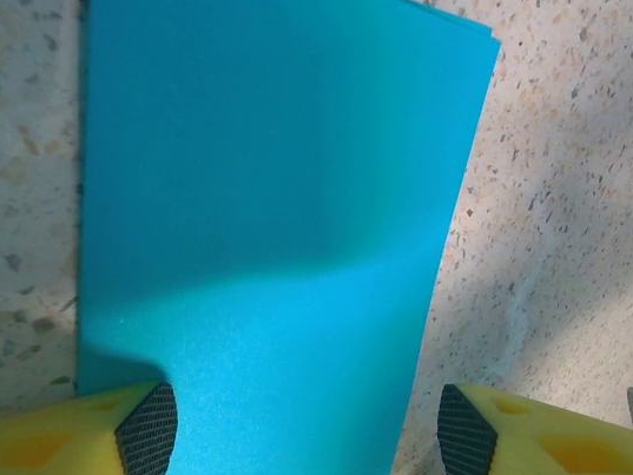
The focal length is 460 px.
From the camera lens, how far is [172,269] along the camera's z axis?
0.272ft

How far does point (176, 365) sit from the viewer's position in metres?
0.09

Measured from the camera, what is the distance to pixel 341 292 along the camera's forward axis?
112 mm

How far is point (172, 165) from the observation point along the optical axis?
7.6cm

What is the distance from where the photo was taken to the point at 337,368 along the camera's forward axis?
0.12m

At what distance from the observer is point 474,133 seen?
0.12 metres

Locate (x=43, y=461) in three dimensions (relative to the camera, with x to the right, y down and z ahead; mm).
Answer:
(-39, 32, 64)

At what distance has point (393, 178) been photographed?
11.0 centimetres

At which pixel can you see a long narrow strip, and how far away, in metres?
[275,211], 0.092 metres

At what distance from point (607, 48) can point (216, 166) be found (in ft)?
0.46

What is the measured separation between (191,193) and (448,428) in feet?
0.21

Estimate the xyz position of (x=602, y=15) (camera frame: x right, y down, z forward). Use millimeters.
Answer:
(87, -67, 141)

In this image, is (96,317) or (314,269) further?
(314,269)

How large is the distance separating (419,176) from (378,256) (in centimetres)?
2.2

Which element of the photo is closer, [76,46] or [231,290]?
[76,46]

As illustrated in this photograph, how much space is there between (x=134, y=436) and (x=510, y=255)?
5.19 inches

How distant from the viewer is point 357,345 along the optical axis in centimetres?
12.4

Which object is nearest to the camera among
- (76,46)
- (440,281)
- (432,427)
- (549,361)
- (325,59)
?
(76,46)
